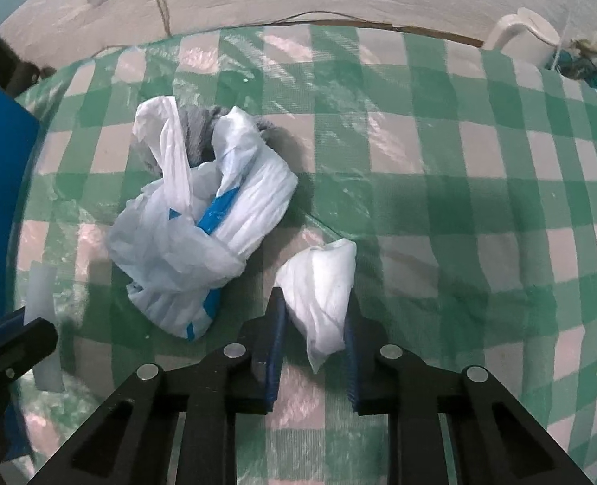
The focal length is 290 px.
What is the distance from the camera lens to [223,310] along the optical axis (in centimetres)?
13.8

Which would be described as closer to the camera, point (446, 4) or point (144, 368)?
point (144, 368)

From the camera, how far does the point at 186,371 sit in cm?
7.6

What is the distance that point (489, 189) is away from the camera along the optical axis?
0.458ft

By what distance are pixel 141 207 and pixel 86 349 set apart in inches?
3.90

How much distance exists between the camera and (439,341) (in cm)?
12.9

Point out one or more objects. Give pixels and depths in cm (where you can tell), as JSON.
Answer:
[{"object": "crumpled white wad", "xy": [325, 278], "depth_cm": 10.5}, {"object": "white kettle", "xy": [526, 34]}]

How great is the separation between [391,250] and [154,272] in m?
0.113

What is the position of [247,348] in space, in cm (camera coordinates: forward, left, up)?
(8.3, 1.6, -3.3)

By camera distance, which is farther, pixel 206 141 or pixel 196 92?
pixel 196 92

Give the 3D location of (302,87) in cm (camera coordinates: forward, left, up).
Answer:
(14.8, -0.1, 8.9)

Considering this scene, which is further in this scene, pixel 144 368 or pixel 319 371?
pixel 319 371

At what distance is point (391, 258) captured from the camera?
13.9 centimetres

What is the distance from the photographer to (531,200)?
136 mm

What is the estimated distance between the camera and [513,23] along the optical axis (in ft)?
1.020

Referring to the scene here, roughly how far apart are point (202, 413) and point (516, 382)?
16.8cm

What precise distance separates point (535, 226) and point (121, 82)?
0.297 meters

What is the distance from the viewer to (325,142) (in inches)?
5.81
